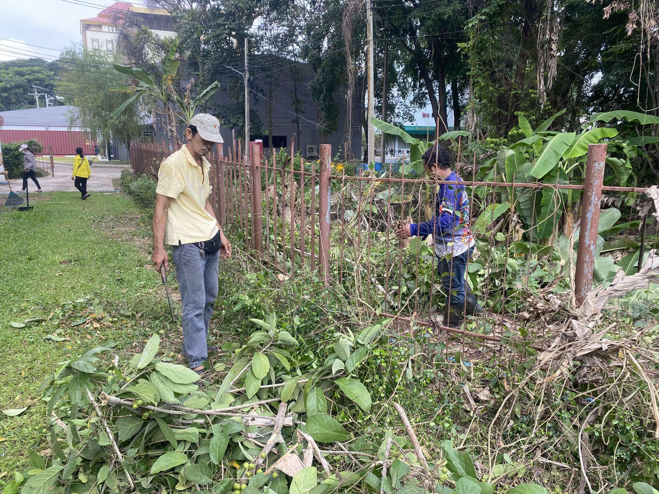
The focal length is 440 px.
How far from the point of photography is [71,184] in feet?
64.9

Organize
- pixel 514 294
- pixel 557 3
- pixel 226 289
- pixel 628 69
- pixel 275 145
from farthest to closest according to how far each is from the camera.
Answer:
pixel 275 145, pixel 557 3, pixel 628 69, pixel 226 289, pixel 514 294

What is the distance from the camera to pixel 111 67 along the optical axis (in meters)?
37.8

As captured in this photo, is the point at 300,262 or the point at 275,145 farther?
the point at 275,145

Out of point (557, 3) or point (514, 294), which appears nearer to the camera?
point (514, 294)

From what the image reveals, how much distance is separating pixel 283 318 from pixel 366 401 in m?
1.12

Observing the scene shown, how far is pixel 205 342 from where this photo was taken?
3359mm

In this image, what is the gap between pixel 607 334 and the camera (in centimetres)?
246

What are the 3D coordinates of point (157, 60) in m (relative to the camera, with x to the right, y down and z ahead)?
(-11.36, -12.27, 29.30)

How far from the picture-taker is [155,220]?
10.6ft

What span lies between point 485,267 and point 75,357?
3874 millimetres

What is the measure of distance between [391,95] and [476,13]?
13.9m

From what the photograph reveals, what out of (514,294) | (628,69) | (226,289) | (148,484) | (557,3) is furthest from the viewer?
(557,3)

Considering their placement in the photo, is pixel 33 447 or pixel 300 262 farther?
pixel 300 262

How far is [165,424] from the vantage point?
7.41 ft

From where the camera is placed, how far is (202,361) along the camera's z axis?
11.0 ft

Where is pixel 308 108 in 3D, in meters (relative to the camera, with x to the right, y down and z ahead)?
(-1.46, -9.57, 30.78)

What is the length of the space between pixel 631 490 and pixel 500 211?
310 centimetres

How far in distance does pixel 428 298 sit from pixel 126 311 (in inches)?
122

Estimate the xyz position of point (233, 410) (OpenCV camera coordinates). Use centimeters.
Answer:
(-55, 94, 256)

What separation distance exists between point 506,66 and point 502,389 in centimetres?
1244

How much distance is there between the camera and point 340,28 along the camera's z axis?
2261cm

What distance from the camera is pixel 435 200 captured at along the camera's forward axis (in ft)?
10.1
